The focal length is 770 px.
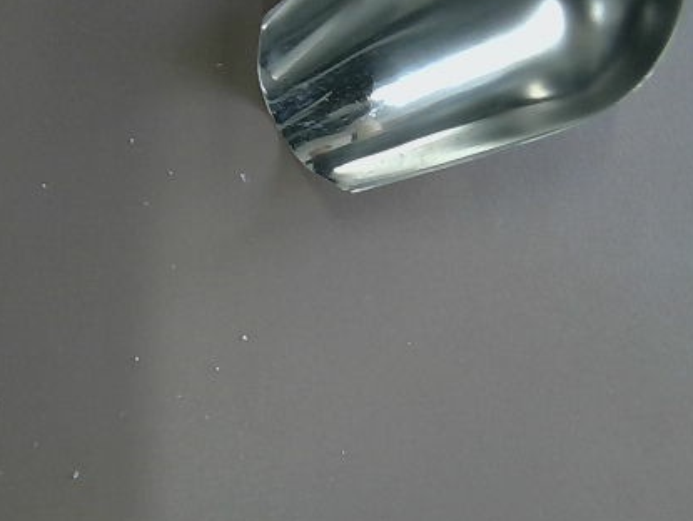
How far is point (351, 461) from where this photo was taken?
1.038ft

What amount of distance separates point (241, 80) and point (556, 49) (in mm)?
115

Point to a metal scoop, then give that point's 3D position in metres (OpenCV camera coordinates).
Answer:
[480, 4], at (0.047, -0.090, 0.270)

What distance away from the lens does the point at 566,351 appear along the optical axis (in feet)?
1.042

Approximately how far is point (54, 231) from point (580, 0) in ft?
0.690

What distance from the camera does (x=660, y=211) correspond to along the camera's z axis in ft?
1.025

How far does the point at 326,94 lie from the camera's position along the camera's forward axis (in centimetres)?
27.9

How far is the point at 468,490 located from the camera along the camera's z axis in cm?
32.3

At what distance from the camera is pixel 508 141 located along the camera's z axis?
0.280 m

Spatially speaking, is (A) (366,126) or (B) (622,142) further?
(B) (622,142)

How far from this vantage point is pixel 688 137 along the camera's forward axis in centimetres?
30.9

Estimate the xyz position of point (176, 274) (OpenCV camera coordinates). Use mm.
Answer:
(-66, 6, 298)

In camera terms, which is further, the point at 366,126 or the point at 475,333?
the point at 475,333

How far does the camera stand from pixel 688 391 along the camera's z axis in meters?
0.325

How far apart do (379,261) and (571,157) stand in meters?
0.085

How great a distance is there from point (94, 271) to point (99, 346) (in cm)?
3.0

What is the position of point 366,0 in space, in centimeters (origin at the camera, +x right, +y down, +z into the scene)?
(0.7, -9.0, 26.6)
